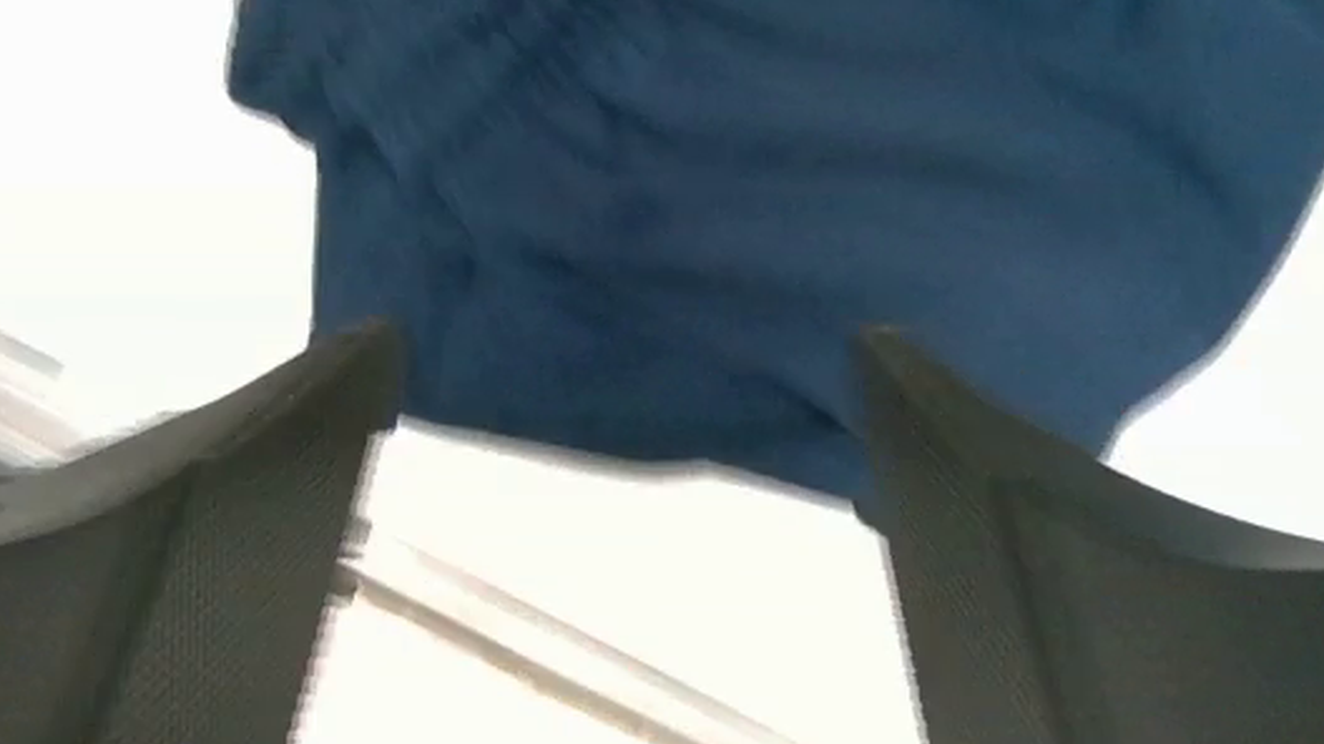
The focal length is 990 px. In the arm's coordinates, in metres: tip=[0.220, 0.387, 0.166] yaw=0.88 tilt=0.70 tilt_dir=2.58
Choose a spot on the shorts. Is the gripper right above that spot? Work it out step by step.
Shorts: at (860, 64)
Going straight down, the gripper lands at: (685, 201)
Error right in the picture ≈ 0.045 m
Error up in the picture ≈ 0.038 m
Picture right, in the arm's axes = (cos(yaw), sin(yaw)) = (cos(0.88), sin(0.88)) = (0.637, 0.771)
Picture up, in the arm's axes = (-sin(yaw), cos(yaw)) = (-0.771, 0.637)
Move = error right × picture right + error up × picture up = 0.045 × (0.637, 0.771) + 0.038 × (-0.771, 0.637) = (-0.001, 0.059) m
Target = tip + move = (0.220, 0.387) + (-0.001, 0.059) = (0.219, 0.446) m
Length of the move = √((-0.001)² + 0.059²) = 0.059 m
Lined up (within 0.02 m)? 0.059 ≥ 0.02, so no
